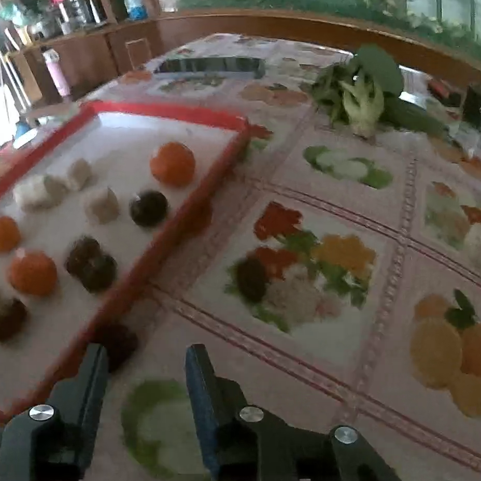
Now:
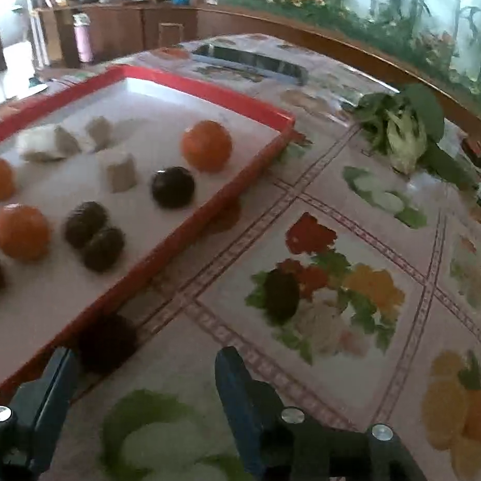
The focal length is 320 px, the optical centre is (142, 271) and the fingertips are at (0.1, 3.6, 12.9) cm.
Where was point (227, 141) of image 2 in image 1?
[189, 156]
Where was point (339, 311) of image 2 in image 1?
[311, 281]
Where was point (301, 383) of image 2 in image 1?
[282, 351]
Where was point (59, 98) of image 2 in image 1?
[43, 148]
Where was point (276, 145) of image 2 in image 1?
[232, 148]
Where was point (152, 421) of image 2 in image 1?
[159, 403]
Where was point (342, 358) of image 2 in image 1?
[319, 323]
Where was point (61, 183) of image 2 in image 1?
[57, 225]
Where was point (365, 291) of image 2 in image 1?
[334, 259]
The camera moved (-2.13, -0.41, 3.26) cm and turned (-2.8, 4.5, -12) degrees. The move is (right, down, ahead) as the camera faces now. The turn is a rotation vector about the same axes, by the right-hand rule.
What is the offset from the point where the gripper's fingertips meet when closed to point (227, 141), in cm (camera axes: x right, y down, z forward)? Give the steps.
In image 1: (189, 156)
Lens distortion: too large to triangulate
Depth ≈ 19.5 cm
Right of the camera ≈ 5.7 cm
Down from the camera ≈ -8.6 cm
From the fingertips = (right, down, depth) - fingertips = (5.7, -8.6, 19.5) - (0.1, 3.6, 12.9) = (5.6, -12.2, 6.6) cm
Between the fingers? no
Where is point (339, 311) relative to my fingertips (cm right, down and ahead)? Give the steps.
In image 1: (311, 281)
Lens distortion: too large to triangulate
Depth ≈ 14.5 cm
Right of the camera ≈ 10.4 cm
Down from the camera ≈ 2.1 cm
From the fingertips = (right, down, depth) - fingertips = (10.4, 2.1, 14.5) - (0.1, 3.6, 12.9) = (10.3, -1.5, 1.6) cm
Between the fingers? no
